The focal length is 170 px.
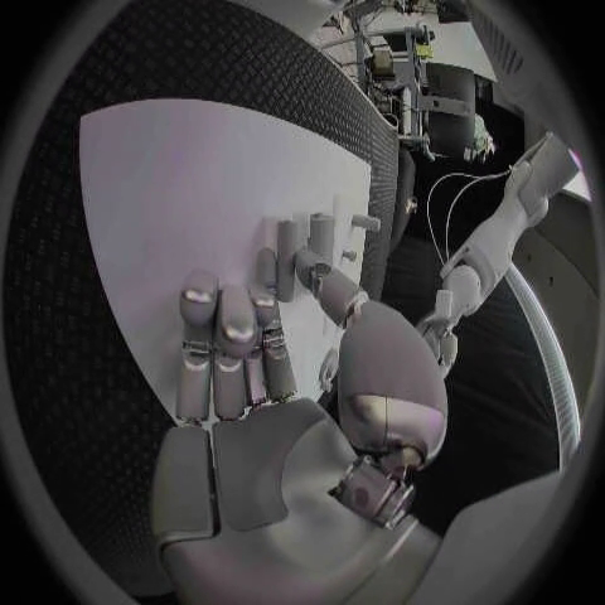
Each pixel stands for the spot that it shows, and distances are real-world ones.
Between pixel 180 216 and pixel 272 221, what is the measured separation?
2.87 inches

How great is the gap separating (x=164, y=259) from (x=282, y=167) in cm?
10.7

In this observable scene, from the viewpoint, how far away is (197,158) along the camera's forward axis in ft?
0.243

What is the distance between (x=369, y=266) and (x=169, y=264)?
1.438 ft

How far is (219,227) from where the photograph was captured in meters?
0.099

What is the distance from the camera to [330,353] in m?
0.319

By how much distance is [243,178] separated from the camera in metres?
0.102

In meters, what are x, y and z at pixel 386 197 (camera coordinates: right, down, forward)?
(0.260, -0.248, 0.426)

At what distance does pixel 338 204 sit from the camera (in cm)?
20.6

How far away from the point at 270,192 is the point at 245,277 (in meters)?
0.058

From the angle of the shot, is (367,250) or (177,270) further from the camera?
(367,250)

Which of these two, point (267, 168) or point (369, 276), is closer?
point (267, 168)

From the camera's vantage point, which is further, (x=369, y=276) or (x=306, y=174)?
(x=369, y=276)

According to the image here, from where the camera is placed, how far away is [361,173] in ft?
0.814

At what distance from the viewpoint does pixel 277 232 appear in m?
0.136

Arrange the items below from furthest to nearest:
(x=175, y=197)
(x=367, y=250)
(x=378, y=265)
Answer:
(x=378, y=265) > (x=367, y=250) > (x=175, y=197)

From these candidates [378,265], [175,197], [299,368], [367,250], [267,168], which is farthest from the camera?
[378,265]

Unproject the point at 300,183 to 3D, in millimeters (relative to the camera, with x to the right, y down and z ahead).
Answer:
(2, -90, 146)

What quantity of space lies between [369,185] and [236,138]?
0.302 meters

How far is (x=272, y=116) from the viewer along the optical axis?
10.2cm

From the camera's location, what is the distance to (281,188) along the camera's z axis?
13.0 centimetres

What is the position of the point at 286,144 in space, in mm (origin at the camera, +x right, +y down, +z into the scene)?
(-10, -108, 121)

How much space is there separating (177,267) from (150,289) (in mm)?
19
